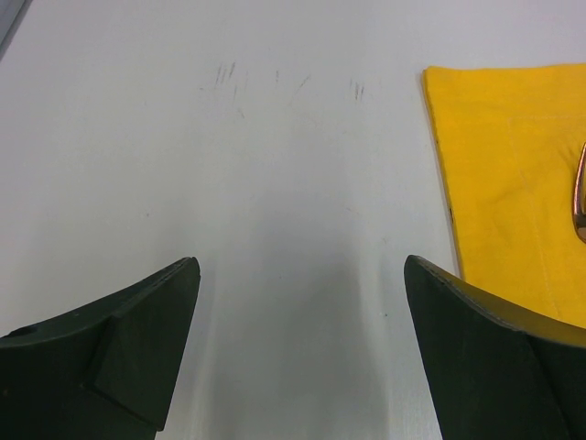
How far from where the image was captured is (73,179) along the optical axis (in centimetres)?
21.7

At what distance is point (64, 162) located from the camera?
0.728 feet

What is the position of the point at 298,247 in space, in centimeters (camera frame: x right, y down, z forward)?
(0.0, 1.5, 19.8)

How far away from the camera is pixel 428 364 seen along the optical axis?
12.1cm

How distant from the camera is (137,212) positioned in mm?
208

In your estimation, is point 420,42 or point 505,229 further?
point 420,42

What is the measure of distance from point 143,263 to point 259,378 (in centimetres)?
8.8

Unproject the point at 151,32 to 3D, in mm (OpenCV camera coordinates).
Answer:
(-110, -141, 266)

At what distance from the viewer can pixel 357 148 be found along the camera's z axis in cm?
22.2

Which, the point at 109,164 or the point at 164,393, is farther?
the point at 109,164

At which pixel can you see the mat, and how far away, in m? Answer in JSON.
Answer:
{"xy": [513, 174], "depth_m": 0.212}

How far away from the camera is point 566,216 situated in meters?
0.20

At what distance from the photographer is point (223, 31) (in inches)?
10.47

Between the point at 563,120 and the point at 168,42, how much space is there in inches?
10.93

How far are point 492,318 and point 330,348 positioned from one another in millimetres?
106

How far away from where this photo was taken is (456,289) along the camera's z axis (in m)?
0.10

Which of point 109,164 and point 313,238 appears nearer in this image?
point 313,238

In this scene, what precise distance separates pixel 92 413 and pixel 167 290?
4.4cm
